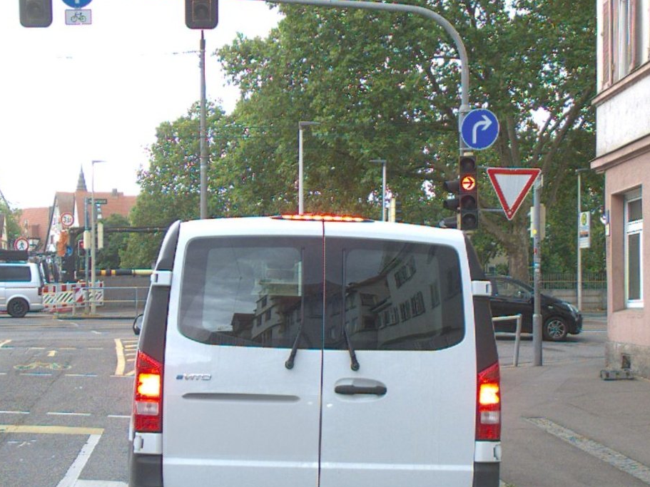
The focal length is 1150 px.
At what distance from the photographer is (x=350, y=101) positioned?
158 ft

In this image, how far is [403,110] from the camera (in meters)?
42.1

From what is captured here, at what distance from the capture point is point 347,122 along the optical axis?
4224 cm

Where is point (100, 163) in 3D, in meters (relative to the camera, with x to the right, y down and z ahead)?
(-7.87, -2.66, 40.03)

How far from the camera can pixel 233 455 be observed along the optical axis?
5.37 meters

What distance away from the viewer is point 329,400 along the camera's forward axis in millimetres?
5415

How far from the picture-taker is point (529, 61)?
144ft

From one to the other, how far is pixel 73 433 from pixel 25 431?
1.62 ft

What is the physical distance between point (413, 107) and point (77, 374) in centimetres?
2548

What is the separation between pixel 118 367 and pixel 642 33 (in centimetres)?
977

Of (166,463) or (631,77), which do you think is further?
(631,77)

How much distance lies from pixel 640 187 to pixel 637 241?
4.14 ft

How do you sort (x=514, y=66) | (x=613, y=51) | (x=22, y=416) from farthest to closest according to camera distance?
(x=514, y=66), (x=613, y=51), (x=22, y=416)

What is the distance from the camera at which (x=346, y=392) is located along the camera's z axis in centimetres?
537

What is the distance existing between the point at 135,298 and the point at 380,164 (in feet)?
40.4

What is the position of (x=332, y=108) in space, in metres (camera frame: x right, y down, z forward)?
(0.27, -4.71, 42.47)

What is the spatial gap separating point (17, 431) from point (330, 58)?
31.7 metres

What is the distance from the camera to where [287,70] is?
43438mm

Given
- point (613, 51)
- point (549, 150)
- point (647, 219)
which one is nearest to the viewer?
point (647, 219)

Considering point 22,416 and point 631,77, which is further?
point 631,77

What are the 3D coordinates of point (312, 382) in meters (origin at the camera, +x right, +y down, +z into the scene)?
(-0.06, 0.62, 5.40)

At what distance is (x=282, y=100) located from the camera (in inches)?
1725

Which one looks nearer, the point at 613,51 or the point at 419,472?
the point at 419,472
